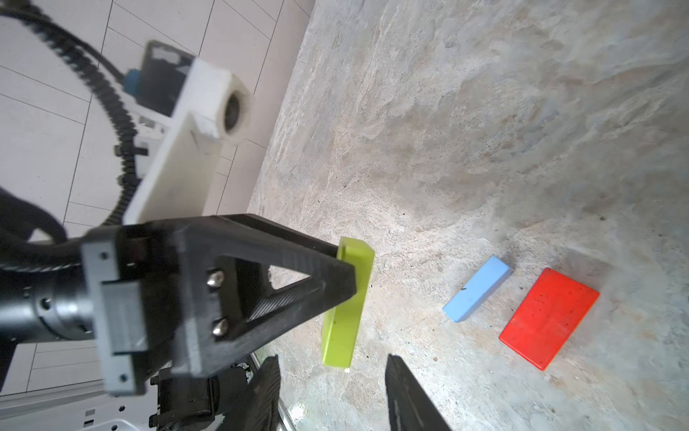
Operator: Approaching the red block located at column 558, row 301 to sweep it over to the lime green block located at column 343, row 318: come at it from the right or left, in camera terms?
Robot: right
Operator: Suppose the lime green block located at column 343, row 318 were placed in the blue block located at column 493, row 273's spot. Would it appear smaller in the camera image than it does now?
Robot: yes
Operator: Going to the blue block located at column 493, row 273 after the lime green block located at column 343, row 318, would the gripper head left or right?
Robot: right
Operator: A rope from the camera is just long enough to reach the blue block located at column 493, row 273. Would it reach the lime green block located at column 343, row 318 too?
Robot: yes
